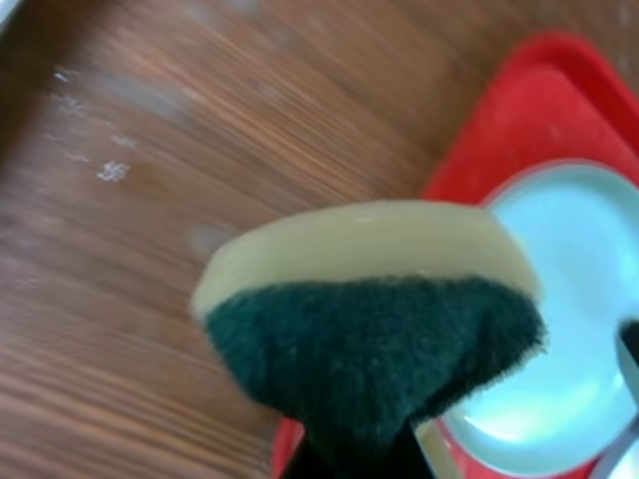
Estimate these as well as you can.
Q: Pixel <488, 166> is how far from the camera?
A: about 28.2cm
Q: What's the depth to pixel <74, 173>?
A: about 22.1cm
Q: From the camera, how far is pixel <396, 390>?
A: about 7.6cm
